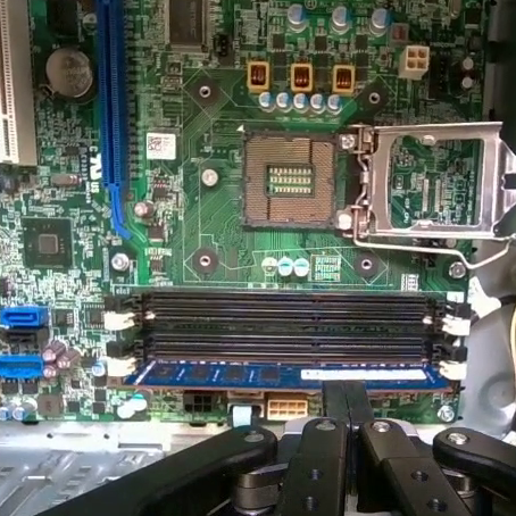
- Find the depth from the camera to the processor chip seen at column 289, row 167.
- I'd estimate 20.3 cm.
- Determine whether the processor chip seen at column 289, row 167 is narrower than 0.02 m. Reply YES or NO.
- NO
